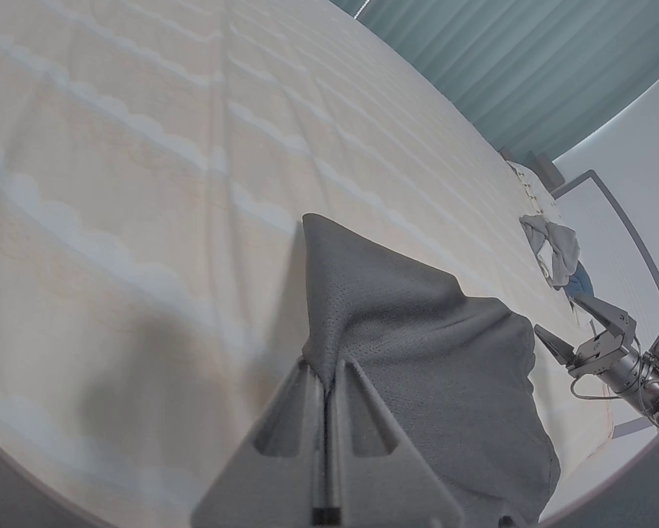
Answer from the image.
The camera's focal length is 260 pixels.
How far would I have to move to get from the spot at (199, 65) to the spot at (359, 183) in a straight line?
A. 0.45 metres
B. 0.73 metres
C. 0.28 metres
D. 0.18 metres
D
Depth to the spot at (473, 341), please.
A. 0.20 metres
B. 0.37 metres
A
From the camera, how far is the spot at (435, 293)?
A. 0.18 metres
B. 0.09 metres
A
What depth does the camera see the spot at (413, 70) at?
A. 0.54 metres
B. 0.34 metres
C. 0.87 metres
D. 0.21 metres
C
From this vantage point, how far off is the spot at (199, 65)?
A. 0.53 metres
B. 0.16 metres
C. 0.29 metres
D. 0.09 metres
B
